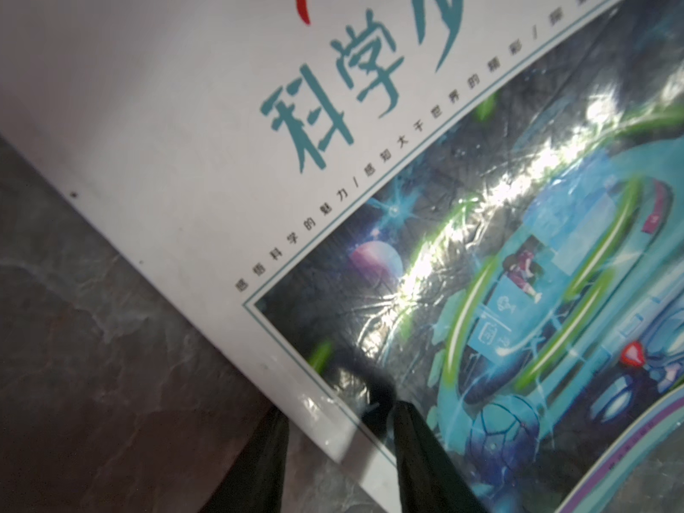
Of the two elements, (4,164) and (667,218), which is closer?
(4,164)

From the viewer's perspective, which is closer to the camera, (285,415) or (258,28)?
(258,28)

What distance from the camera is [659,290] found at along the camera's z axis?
0.357ft

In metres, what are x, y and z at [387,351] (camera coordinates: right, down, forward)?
(0.015, 0.029, 0.094)

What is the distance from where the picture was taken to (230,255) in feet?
0.263

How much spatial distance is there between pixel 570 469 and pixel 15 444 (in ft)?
0.628

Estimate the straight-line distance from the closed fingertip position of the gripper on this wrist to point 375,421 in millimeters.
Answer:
13

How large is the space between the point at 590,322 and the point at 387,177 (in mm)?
93

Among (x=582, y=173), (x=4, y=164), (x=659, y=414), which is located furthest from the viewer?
(x=659, y=414)

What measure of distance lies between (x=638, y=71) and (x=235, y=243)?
13.3 cm

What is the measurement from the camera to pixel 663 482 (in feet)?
0.473

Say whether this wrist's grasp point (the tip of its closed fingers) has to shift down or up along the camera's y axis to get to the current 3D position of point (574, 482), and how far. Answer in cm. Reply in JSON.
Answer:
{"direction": "down", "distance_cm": 3.9}

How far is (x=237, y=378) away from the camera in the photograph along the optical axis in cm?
9.0

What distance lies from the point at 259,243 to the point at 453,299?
0.063 meters

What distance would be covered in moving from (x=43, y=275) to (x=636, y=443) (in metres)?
0.225

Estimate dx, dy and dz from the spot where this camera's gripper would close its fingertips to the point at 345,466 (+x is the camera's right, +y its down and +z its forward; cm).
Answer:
(0.1, 1.9, 0.5)

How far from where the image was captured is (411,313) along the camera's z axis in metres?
0.092

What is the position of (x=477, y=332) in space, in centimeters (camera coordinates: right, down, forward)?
(4.6, 2.4, 9.8)

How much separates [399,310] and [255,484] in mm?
56

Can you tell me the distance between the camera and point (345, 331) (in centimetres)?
9.0

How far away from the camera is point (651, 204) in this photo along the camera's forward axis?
3.92 inches

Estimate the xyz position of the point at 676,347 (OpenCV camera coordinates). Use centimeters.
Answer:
(13.7, 3.5, 11.7)

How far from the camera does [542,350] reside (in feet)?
0.342

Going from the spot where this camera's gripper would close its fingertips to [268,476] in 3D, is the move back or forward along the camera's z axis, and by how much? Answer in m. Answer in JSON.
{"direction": "back", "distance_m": 0.023}

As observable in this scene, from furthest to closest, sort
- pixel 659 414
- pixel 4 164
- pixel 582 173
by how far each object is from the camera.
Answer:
pixel 659 414, pixel 582 173, pixel 4 164

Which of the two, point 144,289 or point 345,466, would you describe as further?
point 345,466

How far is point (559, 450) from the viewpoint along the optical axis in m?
0.115
